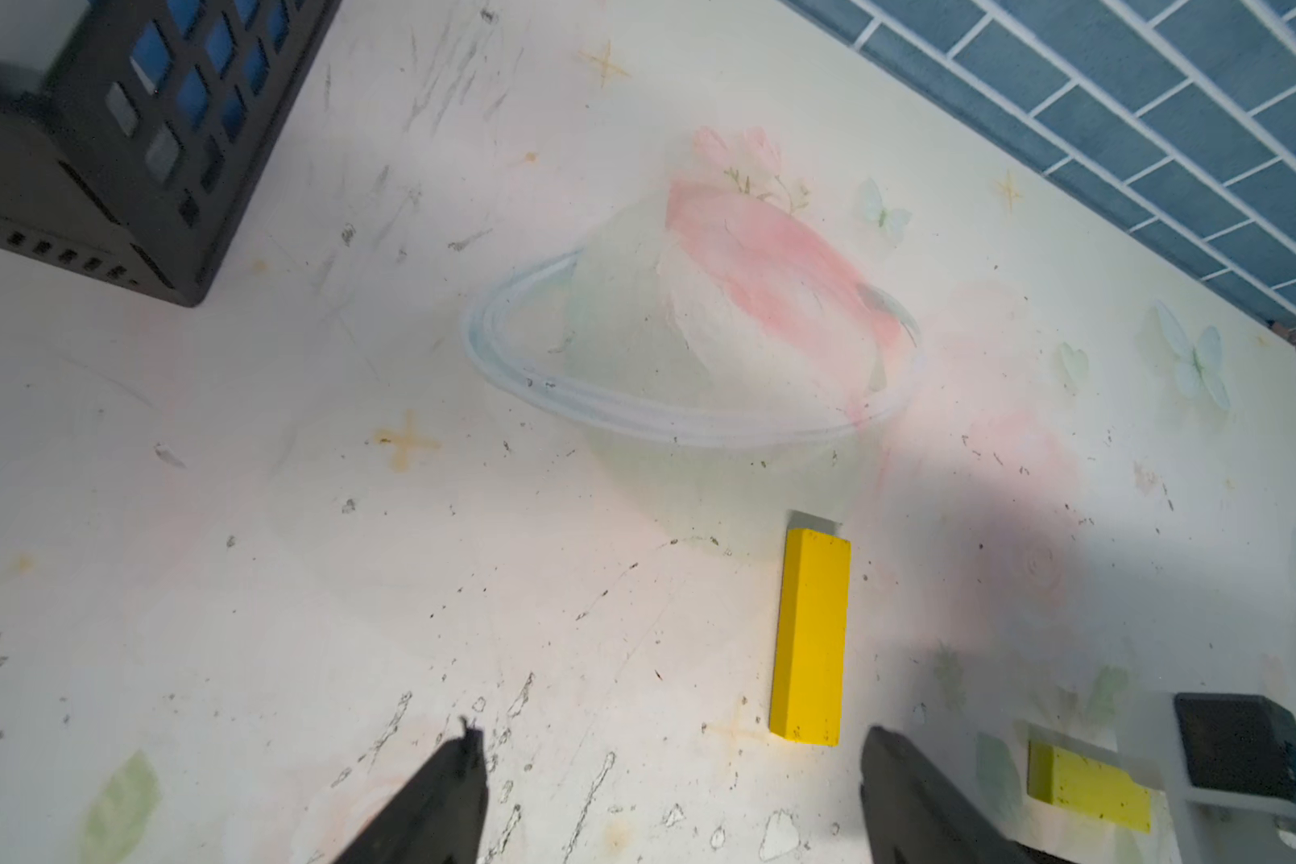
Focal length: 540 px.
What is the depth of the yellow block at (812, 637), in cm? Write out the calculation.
True size: about 3.2 cm
Edge pixels: (778, 634), (844, 640)
Apparent size = sqrt((844 - 778)^2 + (640 - 634)^2) = 66 px
Depth = focal length * true size / apparent size = 540 * 3.2 / 66 = 26.2 cm
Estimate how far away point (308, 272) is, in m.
0.215
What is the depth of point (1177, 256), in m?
0.526
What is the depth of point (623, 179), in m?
0.283
